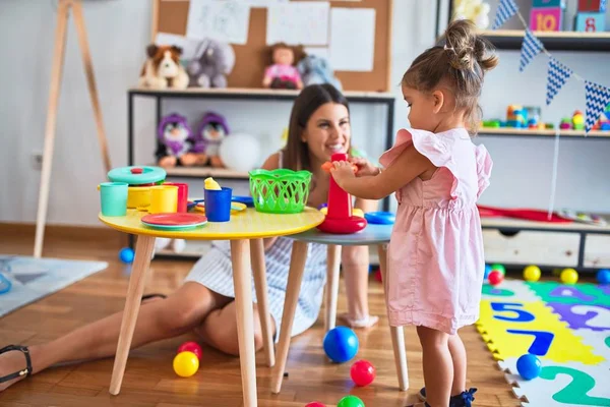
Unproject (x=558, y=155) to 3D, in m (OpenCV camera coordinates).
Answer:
(1.22, -0.23, 2.88)

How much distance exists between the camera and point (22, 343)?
5.50 ft

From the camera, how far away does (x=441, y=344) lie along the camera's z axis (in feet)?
3.98

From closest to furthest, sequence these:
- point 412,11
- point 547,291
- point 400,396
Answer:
point 400,396 < point 547,291 < point 412,11

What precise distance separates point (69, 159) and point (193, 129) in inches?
27.3

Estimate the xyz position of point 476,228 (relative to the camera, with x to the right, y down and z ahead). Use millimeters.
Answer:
(354, 51, 1232)

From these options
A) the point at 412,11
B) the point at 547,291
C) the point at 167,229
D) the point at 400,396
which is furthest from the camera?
the point at 412,11

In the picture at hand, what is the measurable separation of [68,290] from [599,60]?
2527mm

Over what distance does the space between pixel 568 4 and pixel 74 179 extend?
256 centimetres

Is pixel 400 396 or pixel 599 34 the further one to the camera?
pixel 599 34

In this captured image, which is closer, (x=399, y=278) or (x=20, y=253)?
(x=399, y=278)

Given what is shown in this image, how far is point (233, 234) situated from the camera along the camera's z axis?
1080mm

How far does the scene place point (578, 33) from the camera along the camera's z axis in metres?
2.44

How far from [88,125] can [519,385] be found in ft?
8.00

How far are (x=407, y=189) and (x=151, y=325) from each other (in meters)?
0.77

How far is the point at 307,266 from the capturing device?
5.94 ft

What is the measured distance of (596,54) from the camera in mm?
2789

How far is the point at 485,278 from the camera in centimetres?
253

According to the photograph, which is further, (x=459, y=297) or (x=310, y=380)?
(x=310, y=380)

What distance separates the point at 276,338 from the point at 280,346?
0.99ft

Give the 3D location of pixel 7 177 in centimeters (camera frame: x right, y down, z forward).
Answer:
(-157, -14, 316)

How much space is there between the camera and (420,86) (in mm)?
1188

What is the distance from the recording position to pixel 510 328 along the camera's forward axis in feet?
6.23
